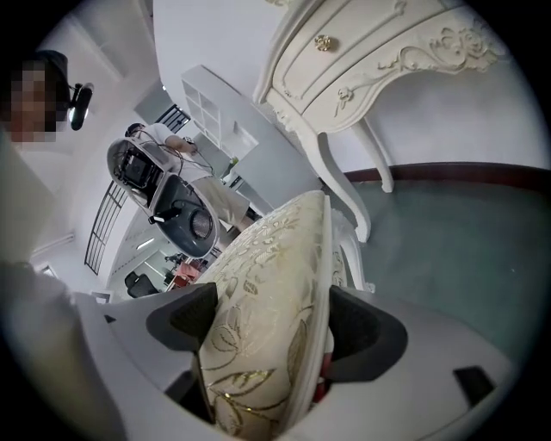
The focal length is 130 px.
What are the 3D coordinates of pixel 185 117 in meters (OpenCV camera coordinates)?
(-2.259, -2.710, 2.456)

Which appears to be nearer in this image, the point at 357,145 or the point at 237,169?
the point at 357,145

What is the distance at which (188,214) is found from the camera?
64.0 centimetres

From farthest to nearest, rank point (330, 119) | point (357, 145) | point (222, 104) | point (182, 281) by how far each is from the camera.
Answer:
1. point (182, 281)
2. point (222, 104)
3. point (357, 145)
4. point (330, 119)

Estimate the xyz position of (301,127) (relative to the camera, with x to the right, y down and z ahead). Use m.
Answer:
(0.087, -0.284, 0.334)

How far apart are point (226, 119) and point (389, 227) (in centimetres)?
164.9

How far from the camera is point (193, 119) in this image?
1.398 m

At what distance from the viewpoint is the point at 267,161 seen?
1.088m

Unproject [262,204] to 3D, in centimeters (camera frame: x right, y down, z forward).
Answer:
(-14.0, -23.1, 171.8)

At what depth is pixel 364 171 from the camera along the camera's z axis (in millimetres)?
780

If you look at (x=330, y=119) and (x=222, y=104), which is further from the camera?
(x=222, y=104)

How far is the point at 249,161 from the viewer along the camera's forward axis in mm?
1038

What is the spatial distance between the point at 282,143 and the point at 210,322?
1325 mm

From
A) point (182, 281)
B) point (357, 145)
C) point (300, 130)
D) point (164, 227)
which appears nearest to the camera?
point (300, 130)

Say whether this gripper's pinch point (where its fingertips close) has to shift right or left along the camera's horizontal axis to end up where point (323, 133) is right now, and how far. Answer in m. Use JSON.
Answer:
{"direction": "right", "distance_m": 0.160}

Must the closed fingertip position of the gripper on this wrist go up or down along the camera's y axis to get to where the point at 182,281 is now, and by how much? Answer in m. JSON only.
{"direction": "down", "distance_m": 1.574}

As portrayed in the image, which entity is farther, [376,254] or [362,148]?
[362,148]

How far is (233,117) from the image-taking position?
3.103ft

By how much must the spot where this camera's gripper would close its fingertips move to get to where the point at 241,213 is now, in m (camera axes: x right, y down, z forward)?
(-0.194, -0.109, 0.718)

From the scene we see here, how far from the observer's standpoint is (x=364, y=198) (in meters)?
0.740

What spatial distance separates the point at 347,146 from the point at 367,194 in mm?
347

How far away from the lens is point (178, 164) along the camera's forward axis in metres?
0.585

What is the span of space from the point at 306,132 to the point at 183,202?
0.673 m

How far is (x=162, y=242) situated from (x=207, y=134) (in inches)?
180.92

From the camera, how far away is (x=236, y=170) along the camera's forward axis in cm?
101.4

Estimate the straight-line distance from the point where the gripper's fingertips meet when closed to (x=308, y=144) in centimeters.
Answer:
41.8

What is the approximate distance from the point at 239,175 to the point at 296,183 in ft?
1.738
